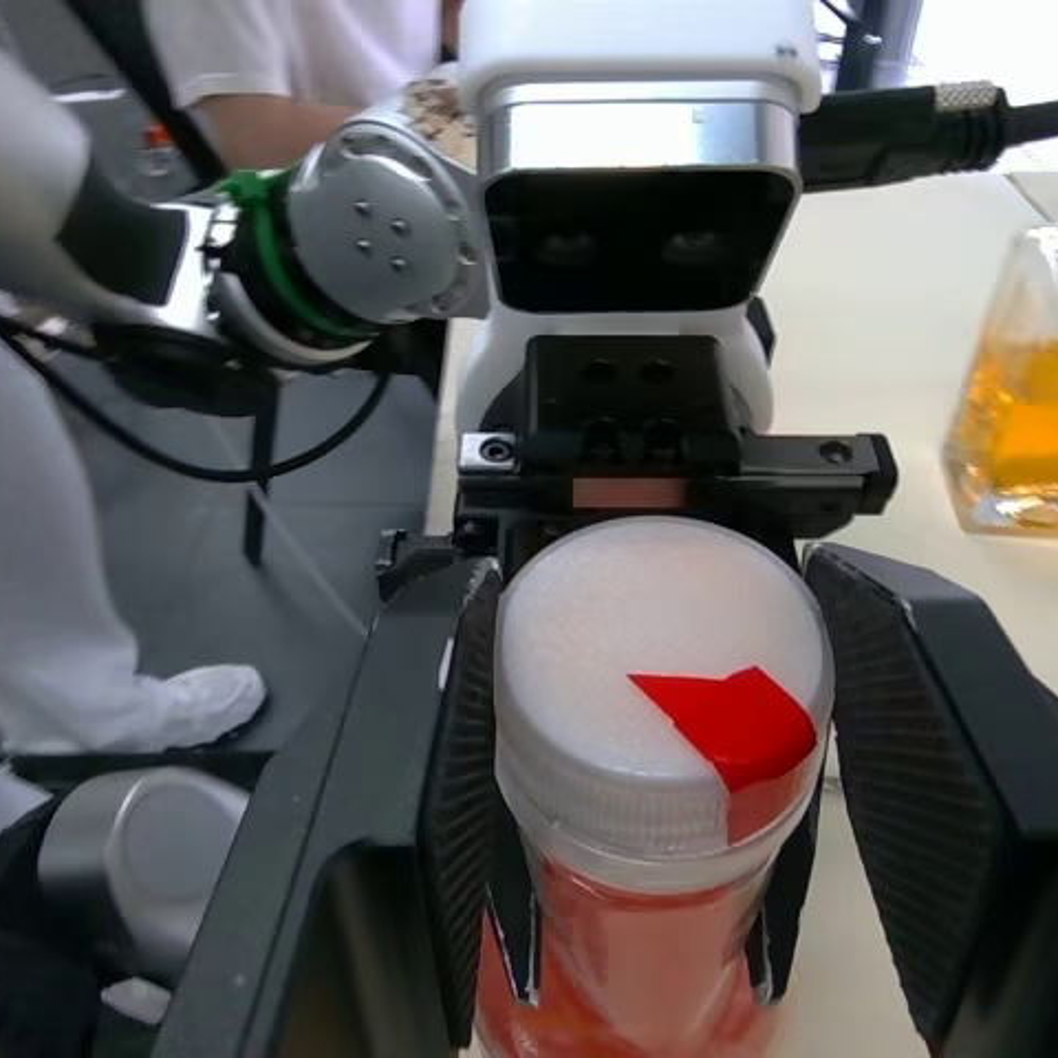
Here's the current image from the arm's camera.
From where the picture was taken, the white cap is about 0.09 metres away.
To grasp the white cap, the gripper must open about 0.03 metres.
